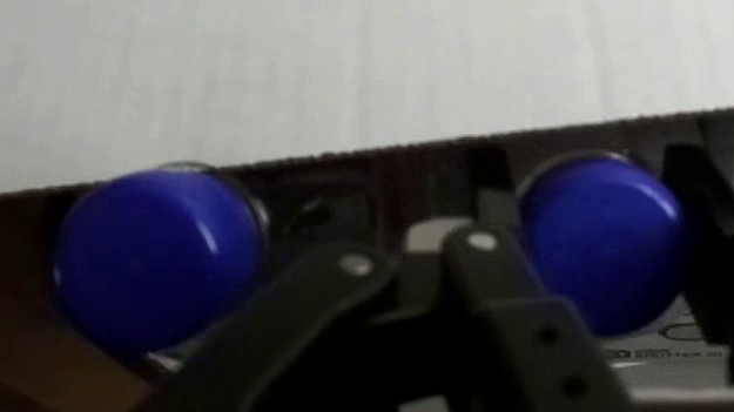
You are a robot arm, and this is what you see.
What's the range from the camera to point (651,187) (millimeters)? ~141 millimeters
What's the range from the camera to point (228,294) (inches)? ~5.8 inches
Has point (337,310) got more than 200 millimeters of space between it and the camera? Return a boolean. False
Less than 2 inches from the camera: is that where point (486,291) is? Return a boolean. False
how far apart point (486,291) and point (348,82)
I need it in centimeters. ~6.6 centimeters
